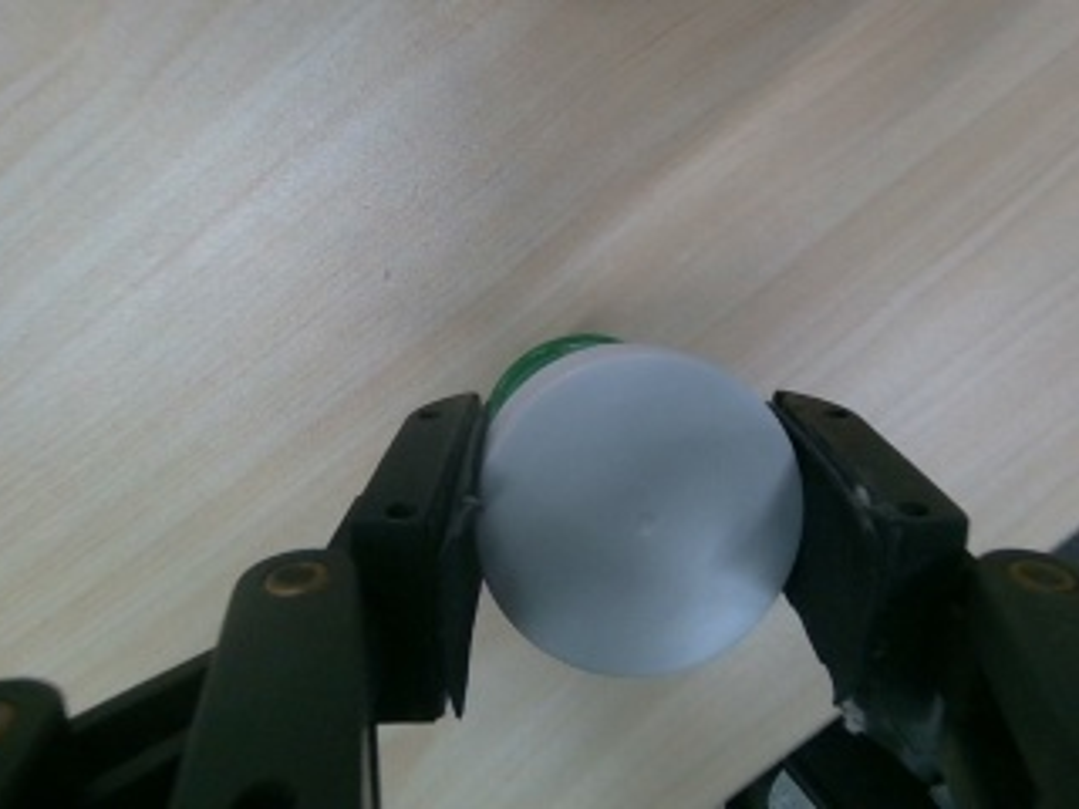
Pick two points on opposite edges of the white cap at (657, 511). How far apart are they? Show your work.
Physical size: about 3.9 cm
Edges: (478, 489), (800, 529)
Apparent size = sqrt((800 - 478)^2 + (529 - 489)^2) = 324 px
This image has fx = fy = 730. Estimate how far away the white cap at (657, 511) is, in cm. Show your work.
Distance = focal length * physical size / apparent size = 730 * 3.9 / 324 = 8.8 cm
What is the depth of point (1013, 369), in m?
0.18
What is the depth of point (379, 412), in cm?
16.3
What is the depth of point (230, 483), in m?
0.16
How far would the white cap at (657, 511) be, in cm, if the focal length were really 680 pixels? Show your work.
Distance = focal length * physical size / apparent size = 680 * 3.9 / 324 = 8.2 cm
